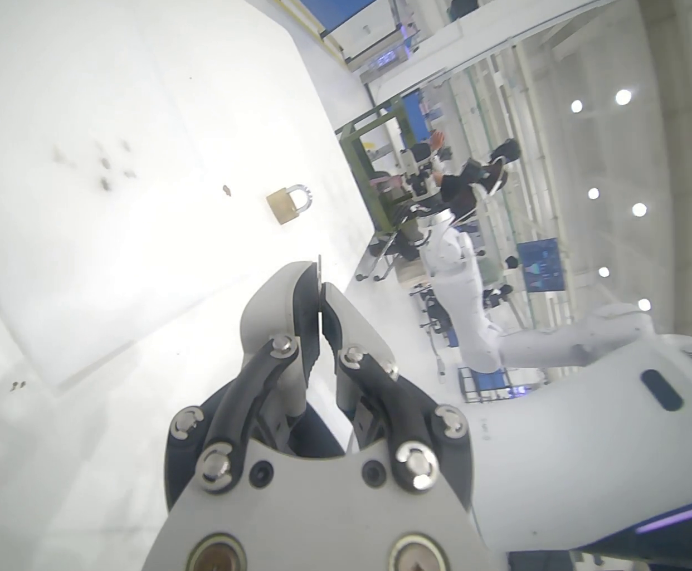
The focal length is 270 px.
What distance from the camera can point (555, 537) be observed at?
0.31m

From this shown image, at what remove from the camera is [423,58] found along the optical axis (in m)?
4.07

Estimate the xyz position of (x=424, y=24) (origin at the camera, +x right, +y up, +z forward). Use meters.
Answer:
(1.250, 4.076, 4.002)

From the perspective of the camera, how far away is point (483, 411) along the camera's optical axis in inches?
17.08

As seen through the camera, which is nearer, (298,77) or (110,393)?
(110,393)

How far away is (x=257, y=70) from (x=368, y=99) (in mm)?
5256

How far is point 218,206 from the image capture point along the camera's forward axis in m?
0.28

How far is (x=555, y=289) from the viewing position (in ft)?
15.90

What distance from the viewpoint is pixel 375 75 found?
4602 mm

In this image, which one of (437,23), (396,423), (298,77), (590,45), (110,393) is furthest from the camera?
(437,23)

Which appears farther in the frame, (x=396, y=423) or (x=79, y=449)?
(x=79, y=449)

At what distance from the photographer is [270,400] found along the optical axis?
0.264 ft

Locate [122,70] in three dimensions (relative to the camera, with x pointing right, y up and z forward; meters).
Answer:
(-0.204, 0.199, 0.213)

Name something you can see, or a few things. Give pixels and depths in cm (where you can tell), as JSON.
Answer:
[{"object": "padlock", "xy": [289, 203], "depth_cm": 37.2}, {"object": "key", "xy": [319, 266]}]

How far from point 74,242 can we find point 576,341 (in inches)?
28.99

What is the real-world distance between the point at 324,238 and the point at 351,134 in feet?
3.77

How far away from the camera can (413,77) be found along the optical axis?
423.8 cm

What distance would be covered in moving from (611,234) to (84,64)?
591.2 centimetres
